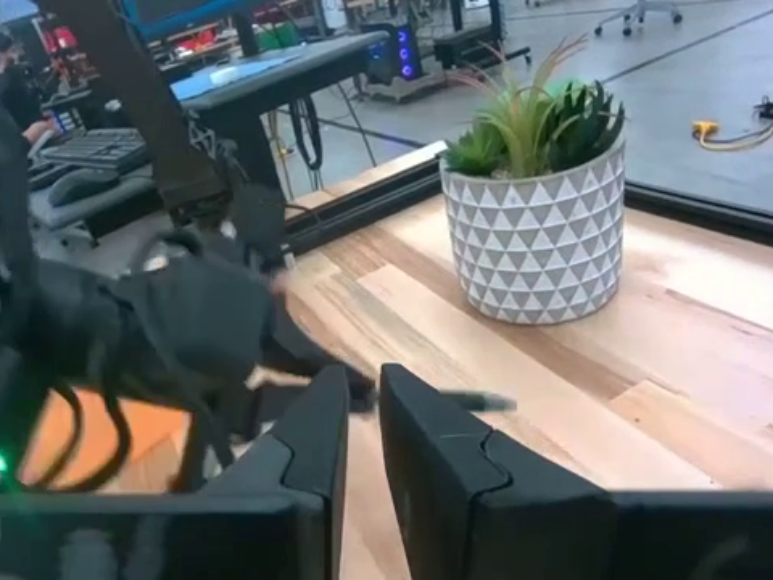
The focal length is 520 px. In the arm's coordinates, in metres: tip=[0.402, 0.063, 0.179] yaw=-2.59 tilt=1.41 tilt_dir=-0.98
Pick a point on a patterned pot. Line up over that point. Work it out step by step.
Patterned pot: at (533, 226)
Where the gripper would land: below the image
Offset right in the image ≈ 0.124 m
Offset up in the image ≈ 0.256 m
Image right, in the arm's axes = (cos(yaw), sin(yaw)) = (cos(-2.59), sin(-2.59)) = (-0.852, -0.524)
Image up, in the arm's axes = (-sin(yaw), cos(yaw)) = (0.524, -0.852)
Move = offset right × image right + offset up × image up = 0.124 × (-0.852, -0.524) + 0.256 × (0.524, -0.852) = (0.028, -0.283) m
Target = tip + move = (0.402, 0.063) + (0.028, -0.283) = (0.430, -0.220) m
Distance to move = √(0.028² + (-0.283)²) = 0.284 m
Lined up already (within 0.02 m)? 0.284 ≥ 0.02, so no
